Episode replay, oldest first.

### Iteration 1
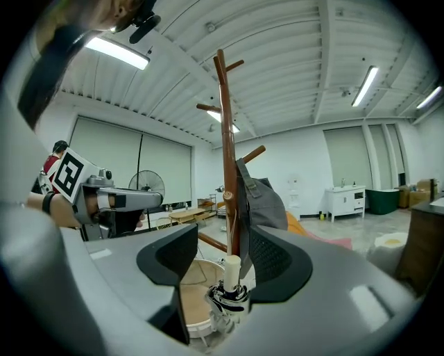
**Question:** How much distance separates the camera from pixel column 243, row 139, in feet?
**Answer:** Approximately 11.8ft.

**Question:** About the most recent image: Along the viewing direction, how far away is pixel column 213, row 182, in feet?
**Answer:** Approximately 14.1ft.

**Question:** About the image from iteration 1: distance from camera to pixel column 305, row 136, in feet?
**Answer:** Approximately 8.3ft.


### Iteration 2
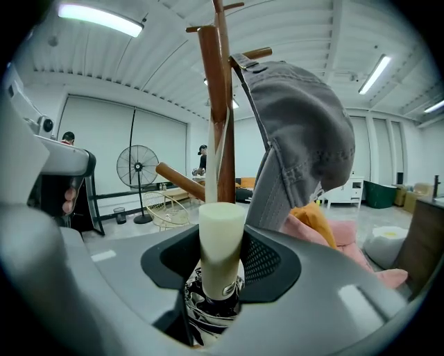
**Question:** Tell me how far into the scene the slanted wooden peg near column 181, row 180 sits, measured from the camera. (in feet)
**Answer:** Approximately 0.5ft.

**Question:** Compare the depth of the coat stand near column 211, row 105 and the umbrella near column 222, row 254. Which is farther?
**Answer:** The coat stand.


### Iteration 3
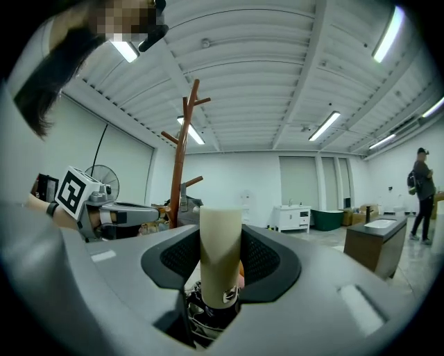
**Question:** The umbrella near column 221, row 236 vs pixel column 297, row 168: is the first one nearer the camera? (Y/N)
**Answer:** Y.

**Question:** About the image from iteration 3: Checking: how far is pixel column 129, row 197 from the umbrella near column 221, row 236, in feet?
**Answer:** Approximately 11.9ft.

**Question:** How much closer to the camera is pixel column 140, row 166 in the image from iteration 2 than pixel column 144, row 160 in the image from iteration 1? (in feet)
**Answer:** 2.5ft.

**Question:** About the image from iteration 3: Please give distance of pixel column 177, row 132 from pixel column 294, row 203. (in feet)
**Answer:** Approximately 14.3ft.

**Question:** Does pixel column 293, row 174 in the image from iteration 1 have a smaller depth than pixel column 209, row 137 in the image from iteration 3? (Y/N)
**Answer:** Y.

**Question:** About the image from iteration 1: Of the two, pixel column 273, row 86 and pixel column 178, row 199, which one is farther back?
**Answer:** Pixel column 178, row 199.

